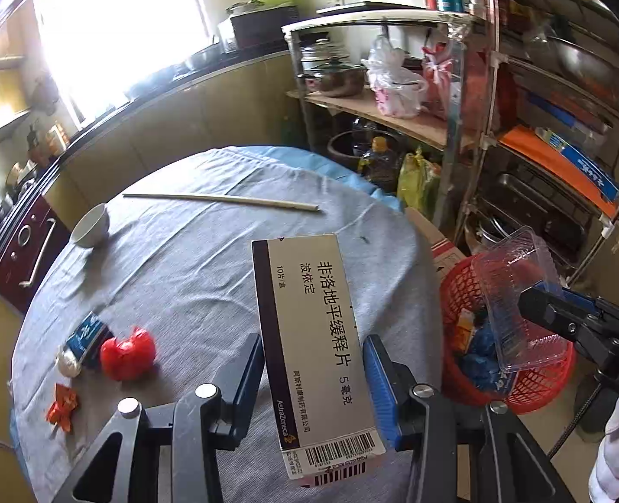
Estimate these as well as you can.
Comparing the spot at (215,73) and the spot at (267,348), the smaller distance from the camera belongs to the spot at (267,348).
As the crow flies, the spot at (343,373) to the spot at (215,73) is 61 inches.
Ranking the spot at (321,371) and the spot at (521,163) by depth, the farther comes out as the spot at (521,163).
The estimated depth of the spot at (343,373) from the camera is 4 inches.
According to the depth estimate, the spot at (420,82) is 19 inches from the camera.
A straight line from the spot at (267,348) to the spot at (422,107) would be 29 inches long.
